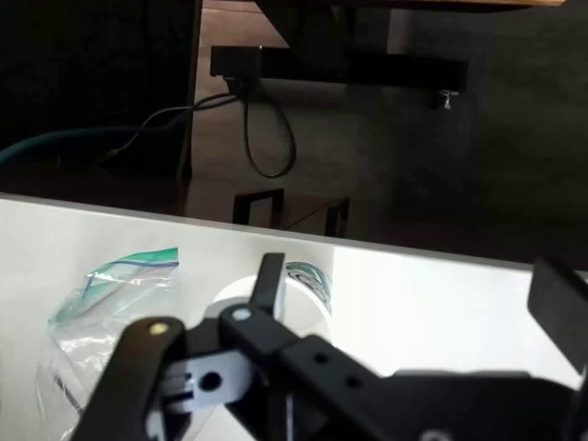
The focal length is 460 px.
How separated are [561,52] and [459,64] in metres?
0.268

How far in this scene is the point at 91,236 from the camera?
0.435 meters

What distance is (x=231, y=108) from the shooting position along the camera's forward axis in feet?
4.290

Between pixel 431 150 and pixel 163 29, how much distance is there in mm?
796

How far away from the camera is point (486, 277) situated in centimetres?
37.0

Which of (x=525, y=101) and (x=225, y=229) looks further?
(x=525, y=101)

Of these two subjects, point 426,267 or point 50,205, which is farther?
point 50,205

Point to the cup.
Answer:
(304, 307)

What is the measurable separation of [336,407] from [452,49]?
1.248 m

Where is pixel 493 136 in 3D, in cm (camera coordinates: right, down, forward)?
(52.0, -21.8, 116.6)

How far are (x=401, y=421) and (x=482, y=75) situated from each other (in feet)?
4.087

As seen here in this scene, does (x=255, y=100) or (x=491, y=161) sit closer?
(x=491, y=161)

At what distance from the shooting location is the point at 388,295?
0.388m

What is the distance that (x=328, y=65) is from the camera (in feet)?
3.444

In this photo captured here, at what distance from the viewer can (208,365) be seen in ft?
0.371

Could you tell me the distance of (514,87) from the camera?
3.740 ft

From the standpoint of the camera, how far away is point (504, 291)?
1.210 feet

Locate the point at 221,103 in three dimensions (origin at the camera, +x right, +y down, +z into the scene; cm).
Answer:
(-20.1, -32.6, 129.6)
